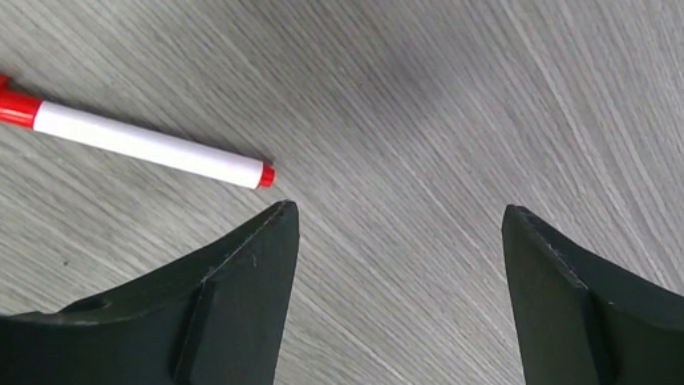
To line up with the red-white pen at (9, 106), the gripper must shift left.
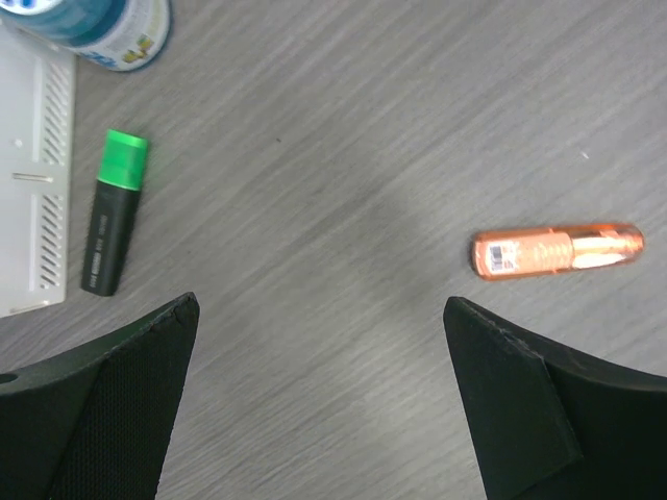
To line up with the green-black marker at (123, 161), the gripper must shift left.
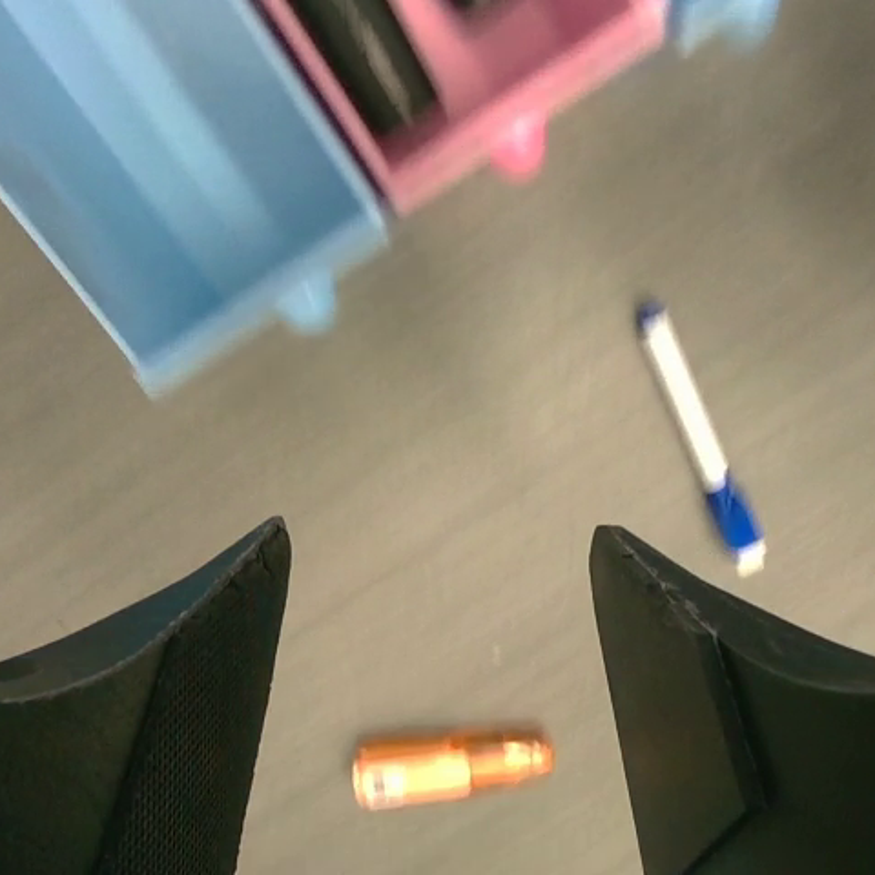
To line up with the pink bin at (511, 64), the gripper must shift right.
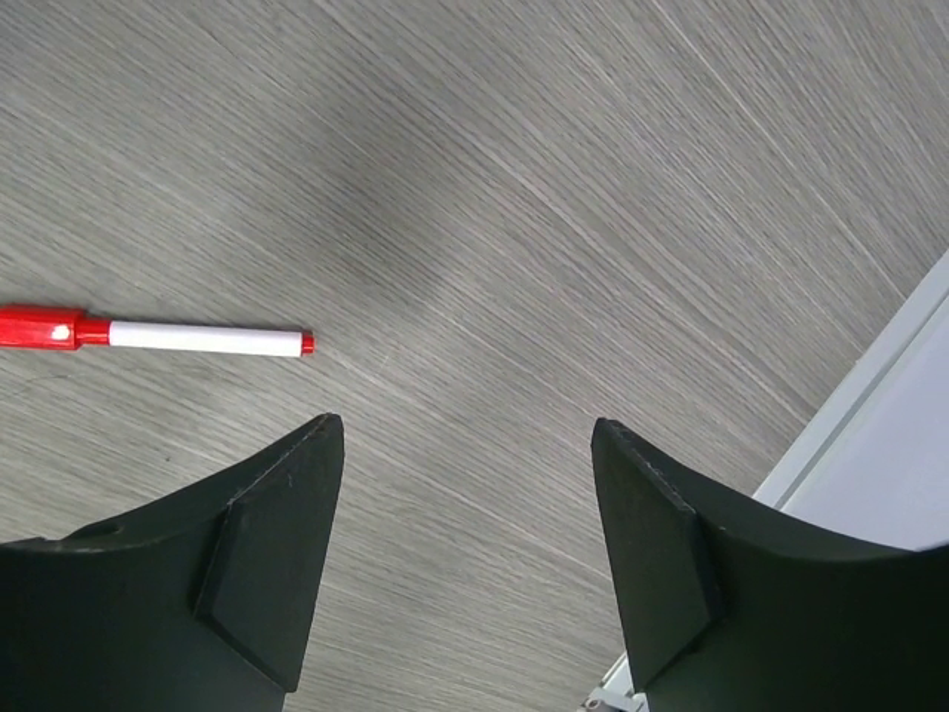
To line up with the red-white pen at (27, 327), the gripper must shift left.
